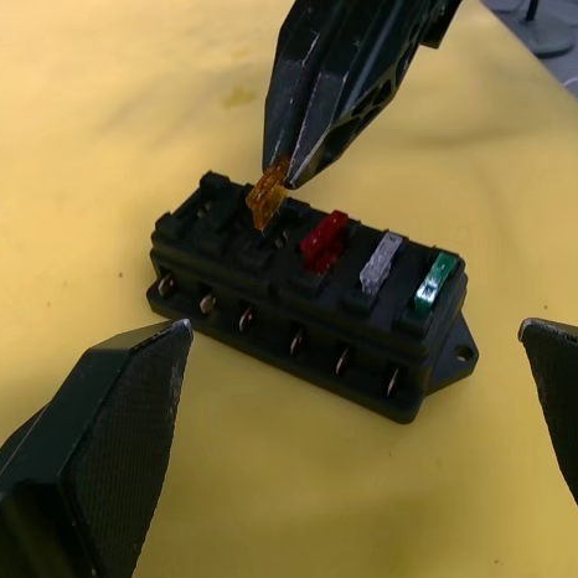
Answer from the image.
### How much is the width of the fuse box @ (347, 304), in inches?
Approx. 2.0 in

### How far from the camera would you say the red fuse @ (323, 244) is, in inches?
Approx. 5.5 in

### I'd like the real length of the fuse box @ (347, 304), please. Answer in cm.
Approx. 10.5 cm

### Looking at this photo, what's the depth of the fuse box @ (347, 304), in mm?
Approx. 132 mm

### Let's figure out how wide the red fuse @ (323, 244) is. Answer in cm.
Approx. 1.1 cm

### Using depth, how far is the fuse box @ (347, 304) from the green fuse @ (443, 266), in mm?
Approx. 28 mm

